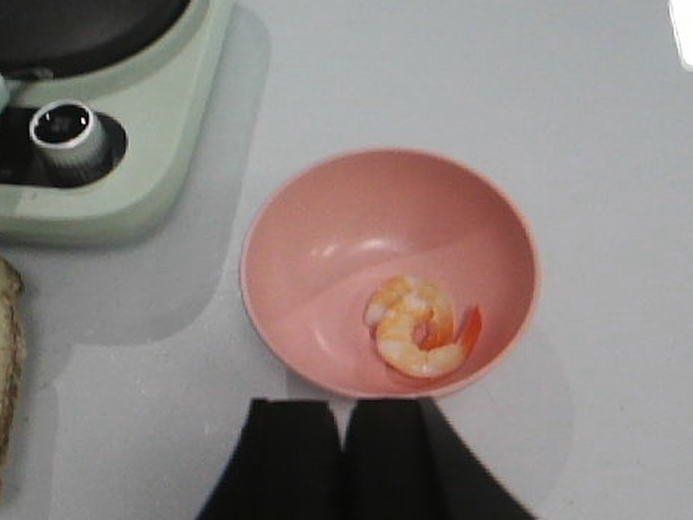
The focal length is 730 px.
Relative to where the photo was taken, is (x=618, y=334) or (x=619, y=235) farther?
(x=619, y=235)

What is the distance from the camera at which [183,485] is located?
1.120 ft

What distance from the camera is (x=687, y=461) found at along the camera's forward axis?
34.2 centimetres

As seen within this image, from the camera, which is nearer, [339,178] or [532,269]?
[532,269]

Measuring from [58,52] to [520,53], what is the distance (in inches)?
11.19

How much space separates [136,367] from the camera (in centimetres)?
37.3

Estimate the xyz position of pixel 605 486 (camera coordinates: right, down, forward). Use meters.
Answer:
(0.118, 0.103, 0.337)

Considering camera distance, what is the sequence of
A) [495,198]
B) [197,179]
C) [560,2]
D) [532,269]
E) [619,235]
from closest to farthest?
[532,269], [495,198], [619,235], [197,179], [560,2]

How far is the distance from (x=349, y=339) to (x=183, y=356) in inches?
3.41

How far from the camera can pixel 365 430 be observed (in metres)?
0.10

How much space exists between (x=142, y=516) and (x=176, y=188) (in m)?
0.16

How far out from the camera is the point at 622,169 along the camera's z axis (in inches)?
16.91

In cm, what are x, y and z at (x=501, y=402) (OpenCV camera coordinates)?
(7.6, 7.0, 35.8)

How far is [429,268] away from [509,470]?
4.23 inches

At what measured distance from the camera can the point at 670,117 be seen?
0.45 meters

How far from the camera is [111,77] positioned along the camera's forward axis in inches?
15.53

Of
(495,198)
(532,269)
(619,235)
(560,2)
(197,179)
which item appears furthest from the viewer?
(560,2)

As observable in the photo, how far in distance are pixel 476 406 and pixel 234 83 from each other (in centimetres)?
25.9

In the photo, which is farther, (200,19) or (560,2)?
(560,2)

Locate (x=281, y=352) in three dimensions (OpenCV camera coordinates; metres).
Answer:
(-0.028, 0.040, 0.314)

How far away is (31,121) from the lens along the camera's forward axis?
13.98 inches

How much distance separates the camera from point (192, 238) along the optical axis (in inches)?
16.25

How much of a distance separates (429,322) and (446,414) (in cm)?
4.5
